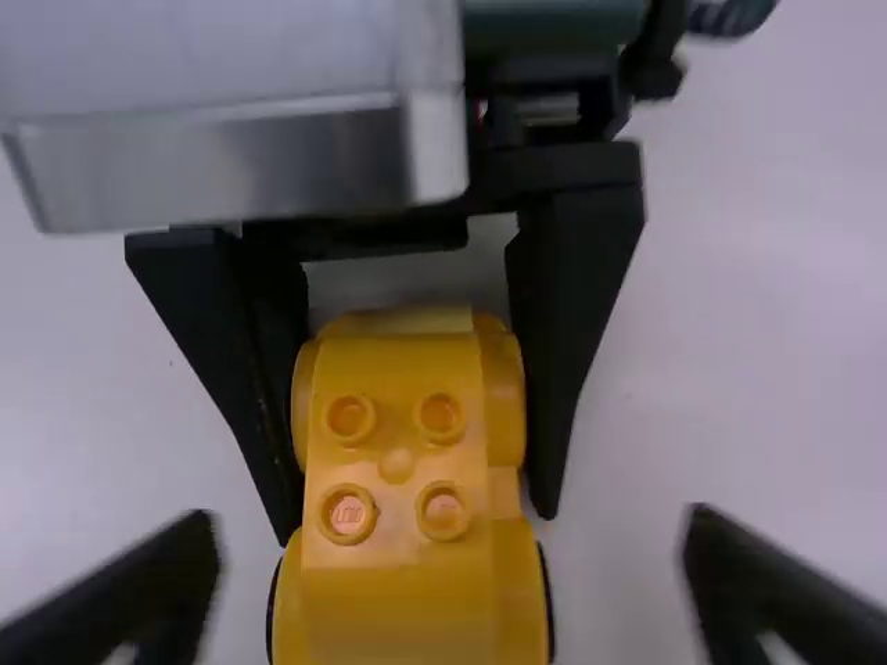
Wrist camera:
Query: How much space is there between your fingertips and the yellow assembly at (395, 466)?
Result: 1.6 cm
